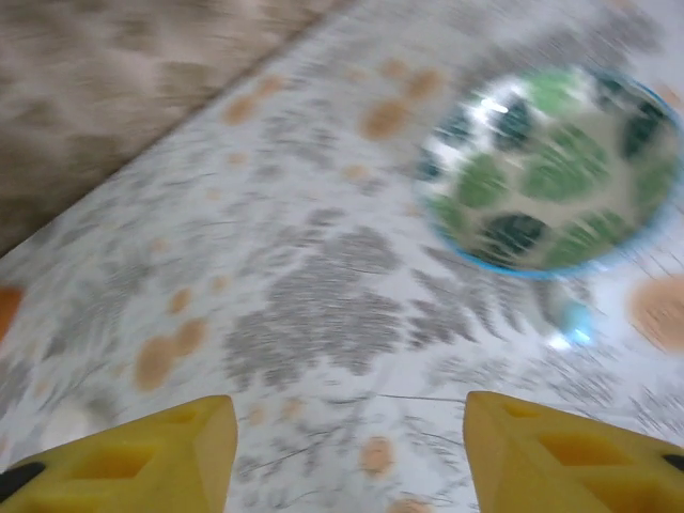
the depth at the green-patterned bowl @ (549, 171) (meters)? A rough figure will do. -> Approximately 0.25 meters
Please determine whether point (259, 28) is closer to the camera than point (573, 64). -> No
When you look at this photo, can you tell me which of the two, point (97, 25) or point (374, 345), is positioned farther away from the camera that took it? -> Point (97, 25)
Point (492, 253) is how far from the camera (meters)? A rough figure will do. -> Approximately 0.24 meters
